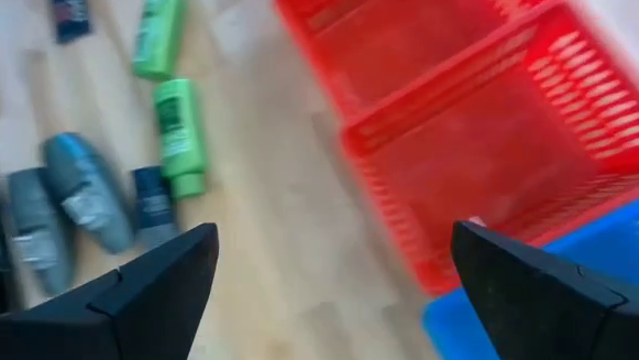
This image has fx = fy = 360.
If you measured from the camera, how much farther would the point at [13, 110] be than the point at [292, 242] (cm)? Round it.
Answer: Approx. 9 cm.
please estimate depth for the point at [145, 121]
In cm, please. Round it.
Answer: Approx. 33 cm.
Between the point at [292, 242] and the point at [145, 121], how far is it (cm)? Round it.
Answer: Approx. 18 cm.
